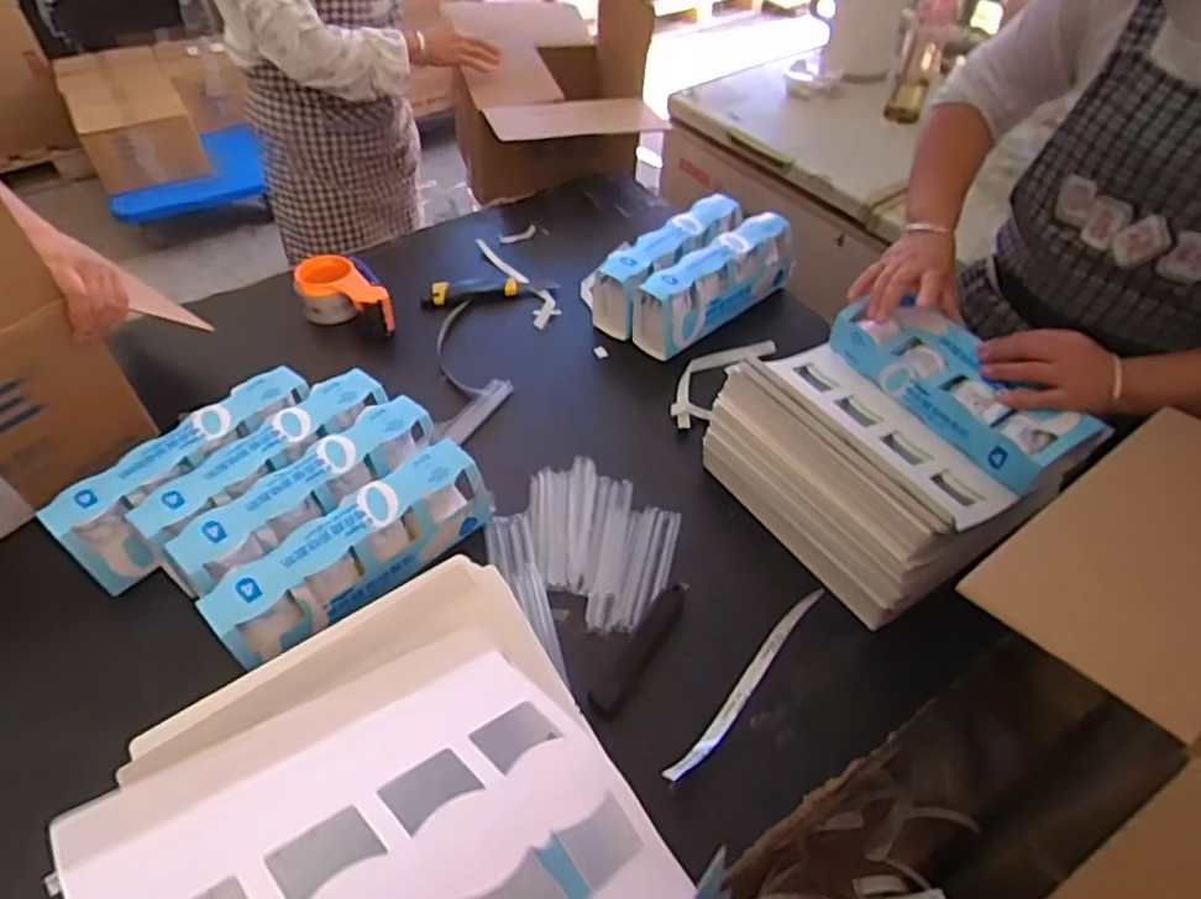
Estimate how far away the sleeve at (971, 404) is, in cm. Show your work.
Edge pixels: (840, 310), (1061, 459)
Real size ≈ 30.1 cm
Size in pixels = √((1061 − 840)² + (459 − 310)²) = 267 px
Focal length ≈ 720 px
Distance = focal length × real size / size in pixels = 720 × 30.1 / 267 = 81.2 cm
